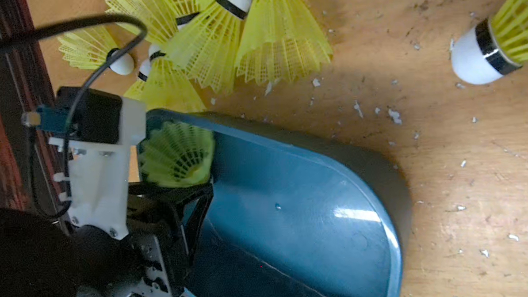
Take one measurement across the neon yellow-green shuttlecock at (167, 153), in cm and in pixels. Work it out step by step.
Physical size ≈ 6.4 cm
Edge pixels: (142, 149), (211, 161)
Apparent size = √((211 − 142)² + (161 − 149)²) = 70 px
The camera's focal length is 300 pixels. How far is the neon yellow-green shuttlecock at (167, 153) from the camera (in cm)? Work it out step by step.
Depth = focal length × physical size / apparent size = 300 × 6.4 / 70 = 27.4 cm
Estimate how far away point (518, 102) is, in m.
0.149
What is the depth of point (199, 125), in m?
0.220
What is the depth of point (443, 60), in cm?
16.4
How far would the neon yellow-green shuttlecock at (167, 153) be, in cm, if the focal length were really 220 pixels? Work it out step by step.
Depth = focal length × physical size / apparent size = 220 × 6.4 / 70 = 20.1 cm
